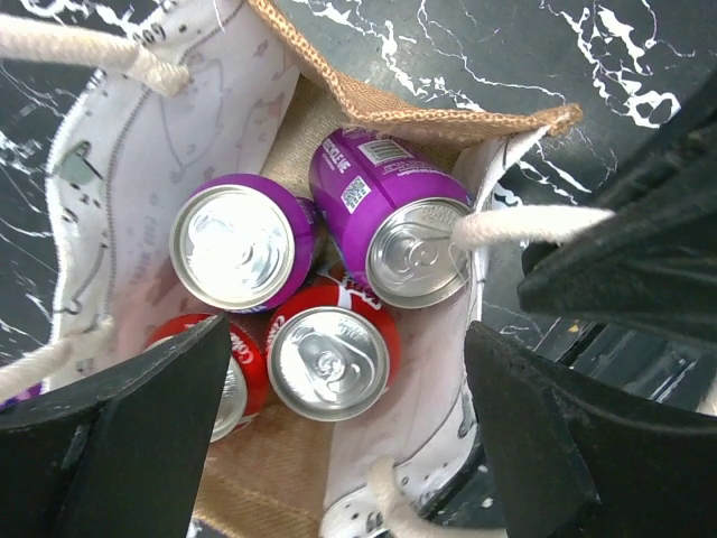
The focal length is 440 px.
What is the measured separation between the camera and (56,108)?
29.7cm

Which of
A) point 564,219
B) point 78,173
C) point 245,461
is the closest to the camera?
point 564,219

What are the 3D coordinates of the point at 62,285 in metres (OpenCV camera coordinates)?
(-0.104, 0.005, 0.156)

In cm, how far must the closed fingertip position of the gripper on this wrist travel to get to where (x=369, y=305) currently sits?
5.2

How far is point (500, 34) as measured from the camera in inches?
10.78

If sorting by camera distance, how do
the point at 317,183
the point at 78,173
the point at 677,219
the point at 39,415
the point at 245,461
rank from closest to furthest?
the point at 39,415 < the point at 677,219 < the point at 78,173 < the point at 245,461 < the point at 317,183

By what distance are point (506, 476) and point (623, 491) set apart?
4.9 cm

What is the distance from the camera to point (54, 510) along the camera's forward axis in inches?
2.57

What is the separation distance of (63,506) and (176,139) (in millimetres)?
168

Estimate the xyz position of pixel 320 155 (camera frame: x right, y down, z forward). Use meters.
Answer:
(-0.016, -0.064, 0.241)

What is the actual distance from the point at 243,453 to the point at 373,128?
0.540 feet

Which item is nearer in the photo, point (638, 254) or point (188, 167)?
point (638, 254)

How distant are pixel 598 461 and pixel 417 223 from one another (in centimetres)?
12.5

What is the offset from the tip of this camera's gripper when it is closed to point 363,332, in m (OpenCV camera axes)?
(0.008, 0.007, 0.043)

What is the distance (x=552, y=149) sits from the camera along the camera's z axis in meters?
0.284

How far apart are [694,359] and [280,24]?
33.5 centimetres

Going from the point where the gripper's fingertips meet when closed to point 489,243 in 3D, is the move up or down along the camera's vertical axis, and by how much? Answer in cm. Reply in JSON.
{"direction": "up", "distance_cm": 2.7}

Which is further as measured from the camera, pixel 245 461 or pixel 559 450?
pixel 245 461

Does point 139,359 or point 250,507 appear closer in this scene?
point 139,359

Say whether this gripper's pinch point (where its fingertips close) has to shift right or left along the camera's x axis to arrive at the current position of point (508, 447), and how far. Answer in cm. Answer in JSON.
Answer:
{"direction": "right", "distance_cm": 4.0}

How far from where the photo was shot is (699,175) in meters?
0.089

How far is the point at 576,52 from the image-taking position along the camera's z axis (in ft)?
0.896

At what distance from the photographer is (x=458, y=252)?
0.187 metres

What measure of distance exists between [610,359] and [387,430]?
19.5 cm

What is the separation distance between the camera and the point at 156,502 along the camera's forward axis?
0.094 m

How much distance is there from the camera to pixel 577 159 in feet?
0.931

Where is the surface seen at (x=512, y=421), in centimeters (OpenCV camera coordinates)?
(3.9, 3.6, 10.4)
